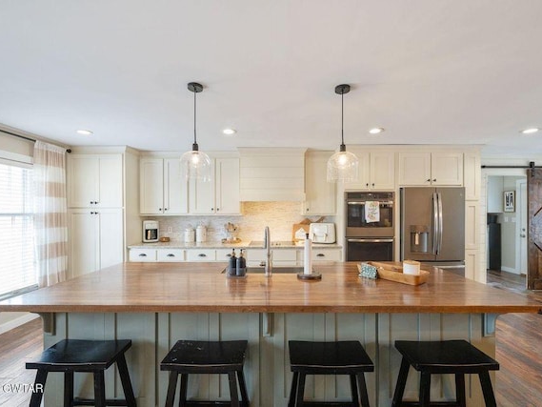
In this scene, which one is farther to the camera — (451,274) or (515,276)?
(515,276)

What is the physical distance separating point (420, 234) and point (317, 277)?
2.32 meters

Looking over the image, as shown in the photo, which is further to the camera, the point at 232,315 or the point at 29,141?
the point at 29,141

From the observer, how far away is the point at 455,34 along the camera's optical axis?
55.1 inches

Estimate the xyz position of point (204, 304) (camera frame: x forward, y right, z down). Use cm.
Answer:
(145, -36, 54)

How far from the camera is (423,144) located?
3689mm

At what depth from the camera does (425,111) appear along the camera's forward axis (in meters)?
2.48

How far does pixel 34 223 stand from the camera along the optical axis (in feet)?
11.1

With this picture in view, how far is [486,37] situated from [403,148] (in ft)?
7.92

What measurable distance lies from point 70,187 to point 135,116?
2.02 meters

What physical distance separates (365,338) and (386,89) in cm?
176

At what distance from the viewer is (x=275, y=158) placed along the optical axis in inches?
155

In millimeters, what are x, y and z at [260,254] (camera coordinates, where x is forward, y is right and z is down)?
(3798, -147, 708)

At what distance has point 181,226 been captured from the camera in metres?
4.46

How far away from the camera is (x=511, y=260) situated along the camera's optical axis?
595 cm

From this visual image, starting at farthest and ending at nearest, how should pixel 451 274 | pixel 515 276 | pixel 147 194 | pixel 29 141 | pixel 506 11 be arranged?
pixel 515 276 > pixel 147 194 > pixel 29 141 > pixel 451 274 > pixel 506 11

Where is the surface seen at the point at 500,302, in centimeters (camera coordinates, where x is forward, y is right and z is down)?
(146, 123, 53)

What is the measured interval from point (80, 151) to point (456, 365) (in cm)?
466

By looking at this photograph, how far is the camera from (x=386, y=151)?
3753 millimetres

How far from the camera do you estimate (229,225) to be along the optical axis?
4.36 m

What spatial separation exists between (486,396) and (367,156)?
2883 millimetres

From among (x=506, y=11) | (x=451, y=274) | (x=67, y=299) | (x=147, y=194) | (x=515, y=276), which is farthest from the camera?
(x=515, y=276)

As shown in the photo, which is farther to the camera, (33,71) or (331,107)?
(331,107)
